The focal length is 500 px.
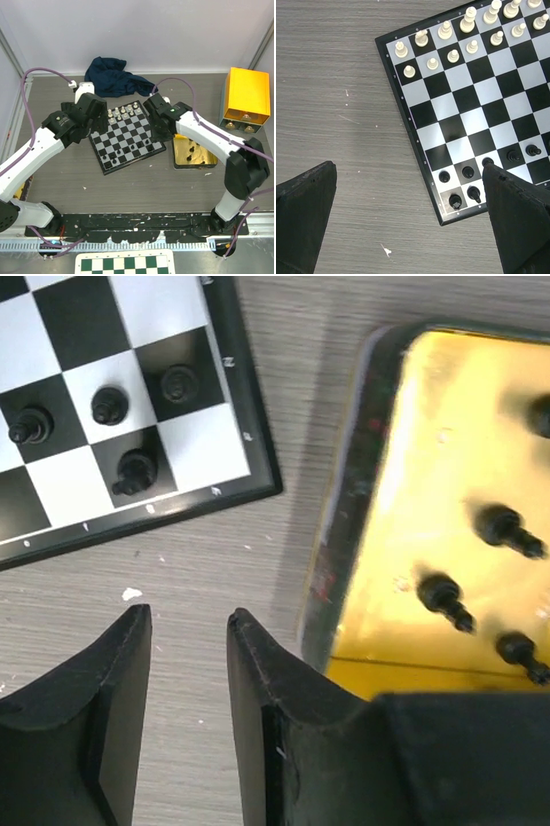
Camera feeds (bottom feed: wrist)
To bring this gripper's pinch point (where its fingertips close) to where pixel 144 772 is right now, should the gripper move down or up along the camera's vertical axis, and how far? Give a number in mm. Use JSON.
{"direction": "down", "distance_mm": 126}

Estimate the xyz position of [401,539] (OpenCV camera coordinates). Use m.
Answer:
(0.062, -0.006, 0.260)

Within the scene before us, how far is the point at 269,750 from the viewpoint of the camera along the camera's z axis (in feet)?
0.210

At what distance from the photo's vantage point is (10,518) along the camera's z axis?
0.217 metres

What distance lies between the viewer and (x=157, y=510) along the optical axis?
0.225m

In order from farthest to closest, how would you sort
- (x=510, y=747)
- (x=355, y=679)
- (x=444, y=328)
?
(x=355, y=679)
(x=444, y=328)
(x=510, y=747)

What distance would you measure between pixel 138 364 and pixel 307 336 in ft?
0.243

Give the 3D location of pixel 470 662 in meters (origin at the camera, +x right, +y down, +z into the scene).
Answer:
(0.107, 0.063, 0.296)

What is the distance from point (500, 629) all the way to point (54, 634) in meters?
0.246

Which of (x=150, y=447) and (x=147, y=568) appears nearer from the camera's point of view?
(x=150, y=447)

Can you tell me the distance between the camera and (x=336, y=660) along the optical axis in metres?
0.284

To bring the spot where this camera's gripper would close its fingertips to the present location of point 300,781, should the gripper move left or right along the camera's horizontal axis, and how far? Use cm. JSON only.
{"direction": "right", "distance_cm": 3.0}

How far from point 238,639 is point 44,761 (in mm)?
69

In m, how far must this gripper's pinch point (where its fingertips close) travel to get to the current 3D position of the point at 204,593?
0.118

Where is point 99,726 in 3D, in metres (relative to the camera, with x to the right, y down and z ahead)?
(-0.025, 0.025, 0.066)

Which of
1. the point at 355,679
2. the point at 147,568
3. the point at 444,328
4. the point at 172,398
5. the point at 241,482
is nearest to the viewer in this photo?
the point at 444,328

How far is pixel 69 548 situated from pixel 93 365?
86 mm

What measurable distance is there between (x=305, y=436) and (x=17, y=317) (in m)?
0.133

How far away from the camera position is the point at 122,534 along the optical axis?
228mm

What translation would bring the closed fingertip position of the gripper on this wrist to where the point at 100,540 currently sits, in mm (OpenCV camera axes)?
(-57, -25, 81)

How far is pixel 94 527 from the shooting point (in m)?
0.225

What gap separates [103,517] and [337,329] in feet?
0.434

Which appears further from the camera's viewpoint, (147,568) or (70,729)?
(147,568)

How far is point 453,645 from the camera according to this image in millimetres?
290

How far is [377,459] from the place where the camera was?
191 millimetres

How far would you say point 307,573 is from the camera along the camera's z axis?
266 mm
